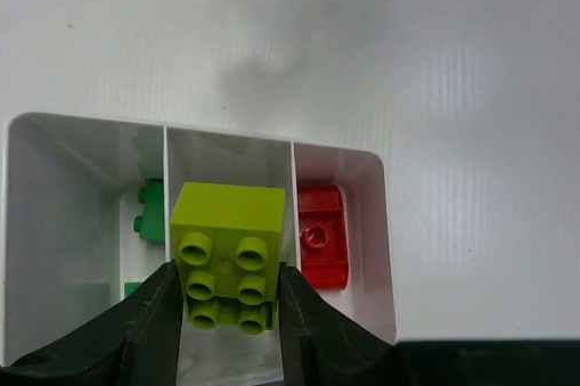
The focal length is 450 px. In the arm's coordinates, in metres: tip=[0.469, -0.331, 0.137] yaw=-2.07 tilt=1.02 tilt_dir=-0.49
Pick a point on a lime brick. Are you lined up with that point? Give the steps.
Lime brick: at (228, 232)
Going straight down, the gripper lands at: (231, 276)
Offset right in the picture ~ 0.001 m
Offset up in the picture ~ 0.011 m
Picture right, in the arm's axes = (cos(yaw), sin(yaw)) = (cos(-2.07), sin(-2.07)) = (-0.479, -0.878)
Picture up, in the arm's axes = (-sin(yaw), cos(yaw)) = (0.878, -0.479)
Move = offset right * picture right + offset up * picture up = 0.001 * (-0.479, -0.878) + 0.011 * (0.878, -0.479) = (0.009, -0.006) m
Target = tip + move = (0.469, -0.331) + (0.009, -0.006) = (0.478, -0.337) m
Distance to move = sqrt(0.009**2 + (-0.006)**2) = 0.011 m
Lined up (within 0.02 m)? 0.011 < 0.02, so yes
